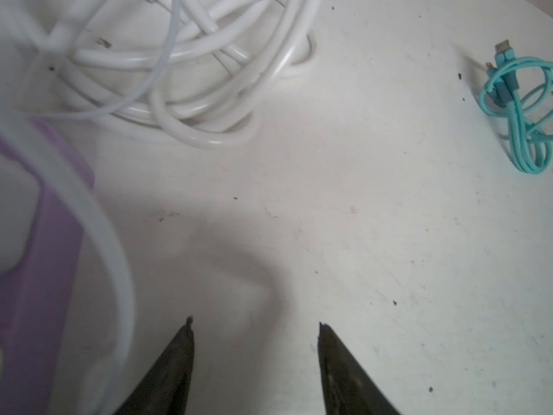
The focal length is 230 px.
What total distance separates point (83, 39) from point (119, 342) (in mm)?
130

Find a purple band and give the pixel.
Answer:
[49, 239]

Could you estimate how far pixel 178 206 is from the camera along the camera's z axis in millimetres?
105

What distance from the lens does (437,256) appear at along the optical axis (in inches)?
6.48

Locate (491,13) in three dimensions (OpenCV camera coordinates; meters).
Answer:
(0.245, -0.208, 0.288)

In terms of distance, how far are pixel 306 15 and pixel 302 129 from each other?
0.196 ft

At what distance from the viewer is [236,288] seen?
0.359 ft

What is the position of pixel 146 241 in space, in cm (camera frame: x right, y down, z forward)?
(-5.7, 1.4, 9.7)

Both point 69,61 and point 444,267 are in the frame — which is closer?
point 69,61

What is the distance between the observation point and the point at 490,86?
21.7cm

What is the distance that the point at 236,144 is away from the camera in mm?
121

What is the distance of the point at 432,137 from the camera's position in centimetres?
19.2

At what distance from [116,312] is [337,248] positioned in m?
0.110

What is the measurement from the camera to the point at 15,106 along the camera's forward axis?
0.085 metres

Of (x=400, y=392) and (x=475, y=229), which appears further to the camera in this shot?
(x=475, y=229)

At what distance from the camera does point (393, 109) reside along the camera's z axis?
0.180 m

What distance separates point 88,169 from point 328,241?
12.0 cm

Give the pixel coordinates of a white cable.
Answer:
(189, 51)

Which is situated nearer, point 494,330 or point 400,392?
point 400,392
